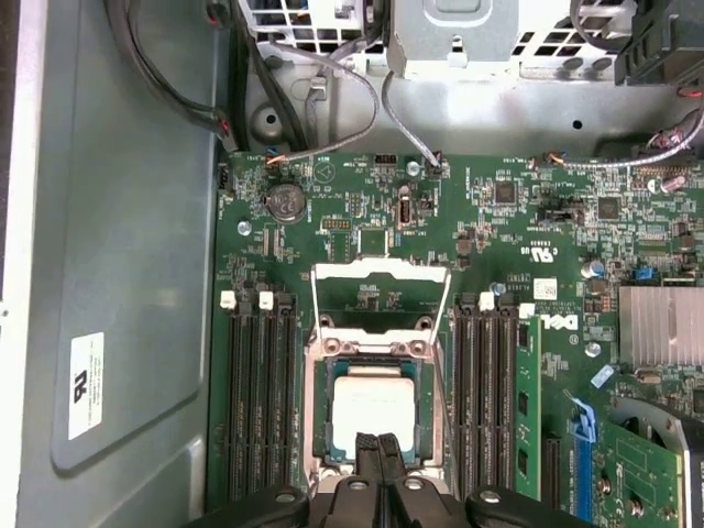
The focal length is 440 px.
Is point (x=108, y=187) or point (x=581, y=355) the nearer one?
point (x=108, y=187)
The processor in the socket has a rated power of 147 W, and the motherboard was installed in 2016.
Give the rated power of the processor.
147 W
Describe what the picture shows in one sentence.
A black gripper reaches over the processor socket on a green Dell motherboard inside an open grey metal computer case.
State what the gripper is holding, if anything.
The gripper does not appear to be holding anything; its tips are over the processor.
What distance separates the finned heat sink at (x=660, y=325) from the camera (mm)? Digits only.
227
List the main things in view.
Green motherboard, processor in its socket, memory slots, heat sink, cables, metal case, black gripper
